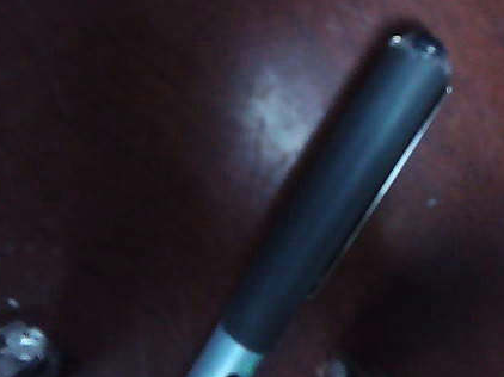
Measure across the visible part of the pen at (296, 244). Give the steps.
Actual size ≈ 1.4 cm
Opposite edges: (270, 228), (332, 267)
Size in the image = √((332 − 270)² + (267 − 228)²) = 73 px
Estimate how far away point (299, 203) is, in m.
0.09
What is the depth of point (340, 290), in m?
0.10
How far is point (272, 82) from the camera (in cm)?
9.3
